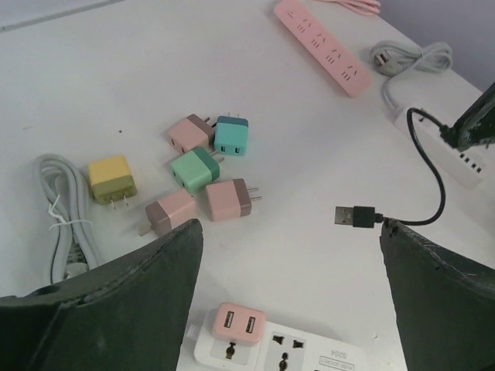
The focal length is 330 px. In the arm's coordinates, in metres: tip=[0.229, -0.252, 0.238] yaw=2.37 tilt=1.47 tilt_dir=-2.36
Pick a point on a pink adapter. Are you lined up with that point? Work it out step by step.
Pink adapter: pixel (239, 322)
Going straight down, the gripper lands at: (254, 308)
Gap right in the picture ≈ -0.011 m
Gap up in the picture ≈ -0.013 m
Picture right, in the arm's axes = (cos(yaw), sin(yaw)) = (cos(2.37), sin(2.37)) = (-0.717, 0.697)
Picture up, in the arm's axes = (-sin(yaw), cos(yaw)) = (-0.697, -0.717)
Move = gap right * picture right + gap up * picture up = -0.011 * (-0.717, 0.697) + (-0.013) * (-0.697, -0.717) = (0.017, 0.002) m
Goal = tip + move = (0.229, -0.252) + (0.017, 0.002) = (0.246, -0.250) m
Length of the move = sqrt(0.017^2 + 0.002^2) = 0.017 m
Lined up (within 0.02 m)? 0.017 < 0.02, so yes
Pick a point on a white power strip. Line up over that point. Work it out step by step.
White power strip: pixel (291, 349)
Going straight down, the gripper lands at: (254, 308)
Gap right in the picture ≈ 0.041 m
Gap up in the picture ≈ -0.025 m
Picture right, in the arm's axes = (cos(yaw), sin(yaw)) = (cos(2.37), sin(2.37)) = (-0.717, 0.697)
Picture up, in the arm's axes = (-sin(yaw), cos(yaw)) = (-0.697, -0.717)
Move = gap right * picture right + gap up * picture up = 0.041 * (-0.717, 0.697) + (-0.025) * (-0.697, -0.717) = (-0.012, 0.047) m
Goal = tip + move = (0.229, -0.252) + (-0.012, 0.047) = (0.217, -0.205) m
Length of the move = sqrt((-0.012)^2 + 0.047^2) = 0.049 m
Already lined up (within 0.02 m)? 0.049 >= 0.02, so no
